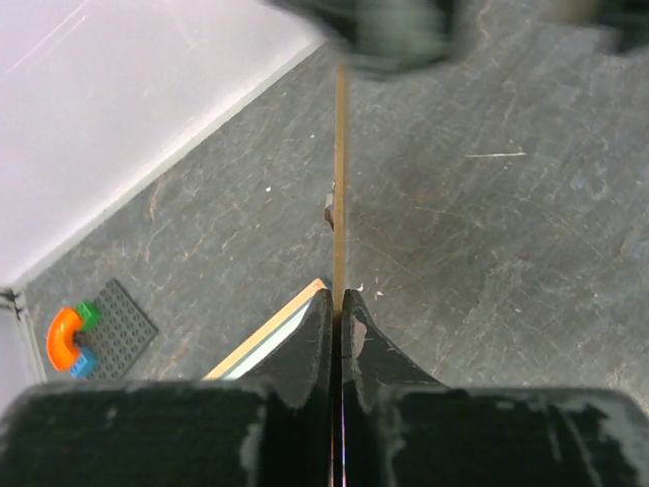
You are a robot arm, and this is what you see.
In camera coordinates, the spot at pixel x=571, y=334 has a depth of 44.6 cm.
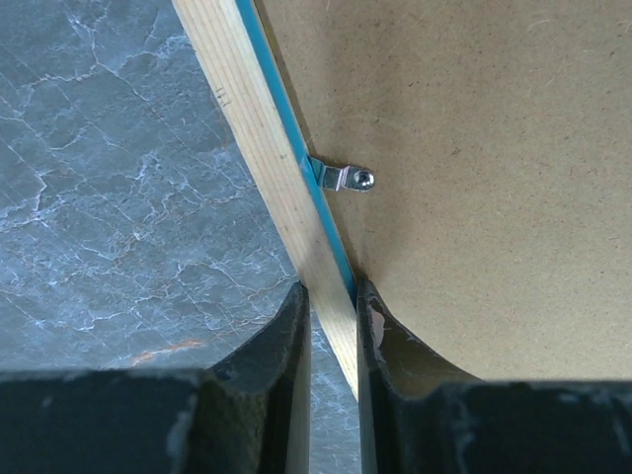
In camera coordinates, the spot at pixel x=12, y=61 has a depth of 13.5 cm.
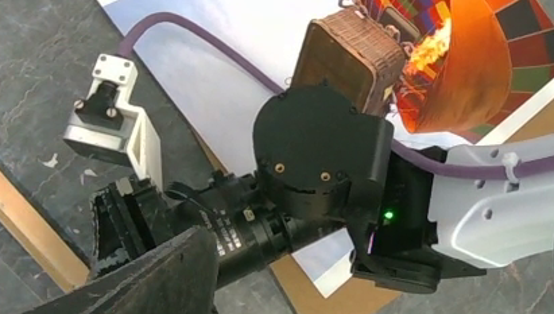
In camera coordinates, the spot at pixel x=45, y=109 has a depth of 45.1 cm.
